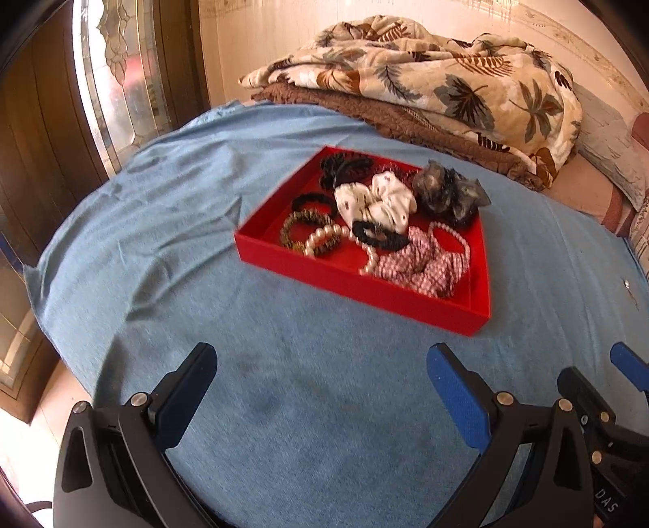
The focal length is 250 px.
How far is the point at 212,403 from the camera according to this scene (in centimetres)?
14.8

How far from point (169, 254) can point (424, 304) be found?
258mm

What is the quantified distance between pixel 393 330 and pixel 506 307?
13.8 centimetres

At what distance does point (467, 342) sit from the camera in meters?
0.187

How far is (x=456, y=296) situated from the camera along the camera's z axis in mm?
219

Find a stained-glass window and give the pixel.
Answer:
(118,61)

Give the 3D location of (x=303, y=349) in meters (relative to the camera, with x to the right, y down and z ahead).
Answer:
(-0.015, 0.059, 0.182)

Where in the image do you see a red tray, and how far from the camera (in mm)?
(349, 280), 199 mm

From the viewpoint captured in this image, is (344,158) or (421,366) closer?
(421,366)

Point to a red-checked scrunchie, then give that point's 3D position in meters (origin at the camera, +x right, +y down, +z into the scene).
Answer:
(422, 264), at (0.089, -0.006, 0.210)

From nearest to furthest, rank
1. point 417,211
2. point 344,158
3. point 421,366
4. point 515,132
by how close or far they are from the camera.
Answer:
1. point 421,366
2. point 417,211
3. point 344,158
4. point 515,132

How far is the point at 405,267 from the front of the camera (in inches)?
7.96

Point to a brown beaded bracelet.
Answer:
(298,230)

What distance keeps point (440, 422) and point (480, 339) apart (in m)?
0.088

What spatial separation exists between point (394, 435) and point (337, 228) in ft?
0.635

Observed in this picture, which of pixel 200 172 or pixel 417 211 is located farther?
pixel 200 172

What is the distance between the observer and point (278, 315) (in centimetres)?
20.2

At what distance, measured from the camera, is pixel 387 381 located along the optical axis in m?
0.166

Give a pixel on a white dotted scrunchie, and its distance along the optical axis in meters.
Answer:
(375, 203), 0.268 meters

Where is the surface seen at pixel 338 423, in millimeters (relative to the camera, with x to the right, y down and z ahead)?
(10, 102, 145)

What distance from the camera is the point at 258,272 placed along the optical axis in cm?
23.1

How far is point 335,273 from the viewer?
0.656 feet

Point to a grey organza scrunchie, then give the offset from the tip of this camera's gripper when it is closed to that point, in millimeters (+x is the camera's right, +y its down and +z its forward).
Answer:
(448, 195), offset (151, -126, 131)
